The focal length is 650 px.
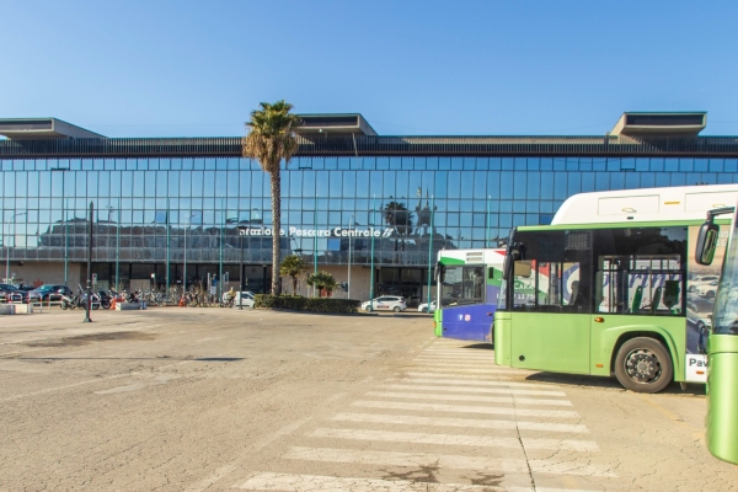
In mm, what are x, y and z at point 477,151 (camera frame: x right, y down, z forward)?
(10616, -9177, 63156)

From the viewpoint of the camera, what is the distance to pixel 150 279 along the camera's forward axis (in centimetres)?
6919

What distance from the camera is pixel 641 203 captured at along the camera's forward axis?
38.0 feet

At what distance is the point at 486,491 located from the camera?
5.50 metres

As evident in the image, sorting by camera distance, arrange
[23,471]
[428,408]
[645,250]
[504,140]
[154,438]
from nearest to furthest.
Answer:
[23,471] < [154,438] < [428,408] < [645,250] < [504,140]

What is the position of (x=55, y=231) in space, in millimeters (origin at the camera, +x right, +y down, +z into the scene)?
(-32629, -1474, 67500)

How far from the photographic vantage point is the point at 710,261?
6.58 meters

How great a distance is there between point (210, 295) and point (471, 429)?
46.7 meters

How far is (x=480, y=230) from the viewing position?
63219mm

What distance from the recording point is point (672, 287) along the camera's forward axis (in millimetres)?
10867

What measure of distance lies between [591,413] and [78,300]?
1539 inches

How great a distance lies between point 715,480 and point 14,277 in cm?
7606

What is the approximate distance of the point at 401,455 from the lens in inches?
261

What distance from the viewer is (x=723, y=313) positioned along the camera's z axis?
5.42 meters

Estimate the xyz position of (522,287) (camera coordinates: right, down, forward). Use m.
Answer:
(2.87, 0.77, 12.13)

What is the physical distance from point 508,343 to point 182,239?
5901cm

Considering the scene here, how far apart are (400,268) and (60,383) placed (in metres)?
56.0

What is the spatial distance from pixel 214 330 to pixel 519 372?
48.5 ft

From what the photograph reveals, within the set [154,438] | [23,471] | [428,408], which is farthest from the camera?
[428,408]

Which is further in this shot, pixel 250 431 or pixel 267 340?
pixel 267 340

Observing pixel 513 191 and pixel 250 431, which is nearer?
pixel 250 431

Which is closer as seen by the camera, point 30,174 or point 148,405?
point 148,405

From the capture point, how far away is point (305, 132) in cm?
6475
